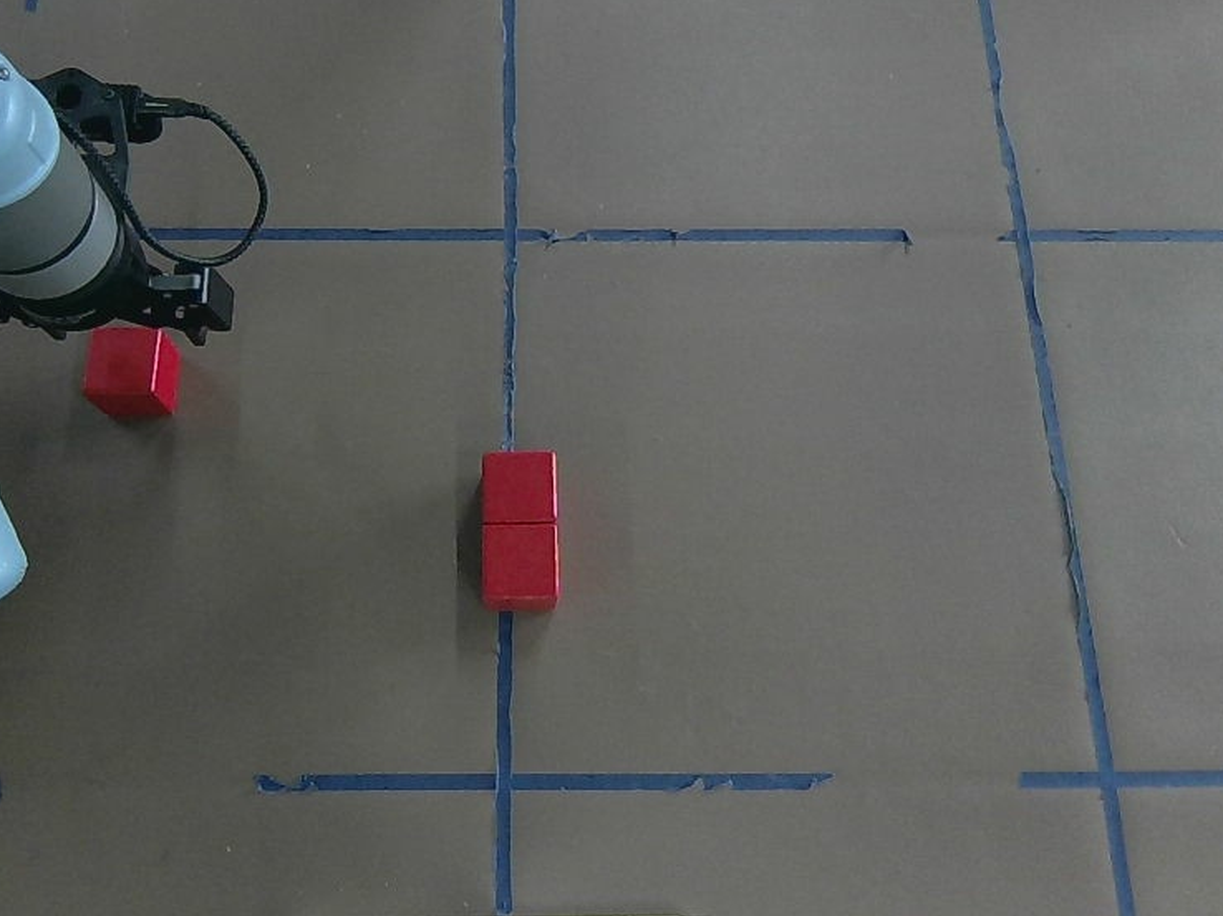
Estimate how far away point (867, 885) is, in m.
0.736
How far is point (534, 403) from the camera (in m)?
0.852
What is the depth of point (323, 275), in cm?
88.9
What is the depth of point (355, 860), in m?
0.738
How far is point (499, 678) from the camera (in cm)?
78.0
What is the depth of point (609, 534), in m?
0.816
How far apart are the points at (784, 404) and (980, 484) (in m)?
0.148
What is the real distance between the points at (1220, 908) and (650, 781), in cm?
36.7
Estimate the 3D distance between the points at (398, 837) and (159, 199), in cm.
50.5
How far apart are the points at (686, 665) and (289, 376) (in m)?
0.353
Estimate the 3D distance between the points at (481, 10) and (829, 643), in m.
0.577
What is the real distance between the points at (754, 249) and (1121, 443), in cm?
29.9
